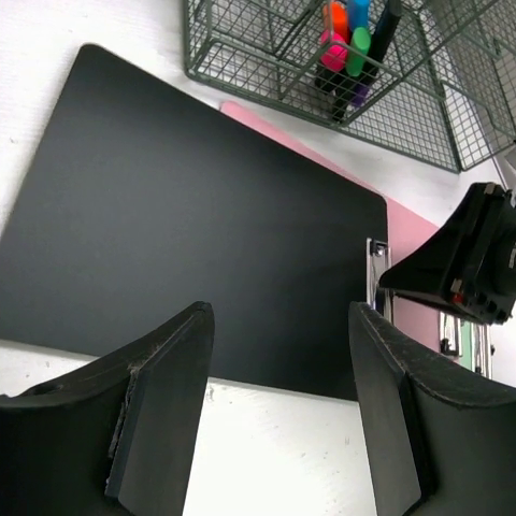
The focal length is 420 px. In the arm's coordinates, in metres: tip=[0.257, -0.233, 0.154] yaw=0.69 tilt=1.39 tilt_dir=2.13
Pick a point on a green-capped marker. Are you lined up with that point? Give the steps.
Green-capped marker: at (361, 34)
Spot straight below the gripper: (153, 377)
Error right in the picture ≈ 0.100 m
Error up in the picture ≈ 0.274 m
Picture right, in the arm's axes = (cos(yaw), sin(yaw)) = (cos(0.69), sin(0.69)) = (0.771, 0.637)
Picture up, in the arm's axes = (-sin(yaw), cos(yaw)) = (-0.637, 0.771)
Move = error right · picture right + error up · picture up = 0.100 · (0.771, 0.637) + 0.274 · (-0.637, 0.771) = (-0.097, 0.275) m
Goal = tip + move = (0.257, -0.233) + (-0.097, 0.275) = (0.160, 0.042) m
Distance to move = √((-0.097)² + 0.275²) = 0.292 m
Lined up (within 0.02 m)? 0.292 ≥ 0.02, so no
